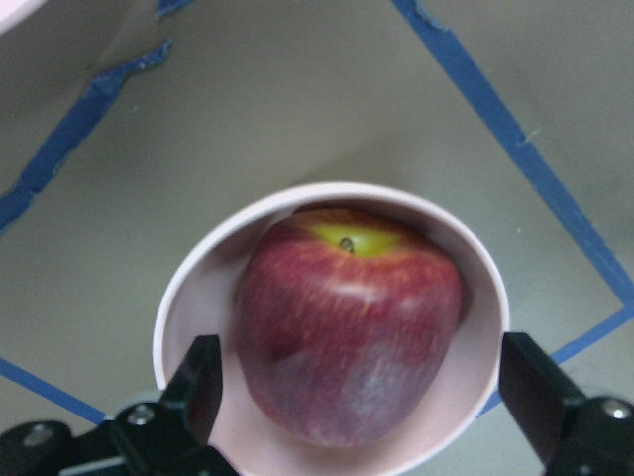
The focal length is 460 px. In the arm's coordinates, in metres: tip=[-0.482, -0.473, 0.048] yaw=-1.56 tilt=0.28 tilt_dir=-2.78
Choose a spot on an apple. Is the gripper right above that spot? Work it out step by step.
Apple: pixel (349, 299)
Where the gripper would land: (358, 348)
Gap right in the picture ≈ -0.004 m
Gap up in the picture ≈ 0.024 m
Picture right, in the arm's axes = (cos(yaw), sin(yaw)) = (cos(-1.56), sin(-1.56)) = (0.011, -1.000)
Picture up, in the arm's axes = (-sin(yaw), cos(yaw)) = (1.000, 0.011)
Move = gap right × picture right + gap up × picture up = -0.004 × (0.011, -1.000) + 0.024 × (1.000, 0.011) = (0.024, 0.004) m
Target = tip + move = (-0.482, -0.473) + (0.024, 0.004) = (-0.458, -0.469) m
Length of the move = √(0.024² + 0.004²) = 0.024 m
Lined up (within 0.02 m)? 0.024 ≥ 0.02, so no
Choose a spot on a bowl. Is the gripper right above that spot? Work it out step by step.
Bowl: pixel (196, 304)
Where the gripper would land: (358, 348)
Gap right in the picture ≈ -0.058 m
Gap up in the picture ≈ 0.007 m
Picture right, in the arm's axes = (cos(yaw), sin(yaw)) = (cos(-1.56), sin(-1.56)) = (0.011, -1.000)
Picture up, in the arm's axes = (-sin(yaw), cos(yaw)) = (1.000, 0.011)
Move = gap right × picture right + gap up × picture up = -0.058 × (0.011, -1.000) + 0.007 × (1.000, 0.011) = (0.006, 0.058) m
Target = tip + move = (-0.482, -0.473) + (0.006, 0.058) = (-0.476, -0.415) m
Length of the move = √(0.006² + 0.058²) = 0.058 m
Lined up (within 0.02 m)? 0.058 ≥ 0.02, so no
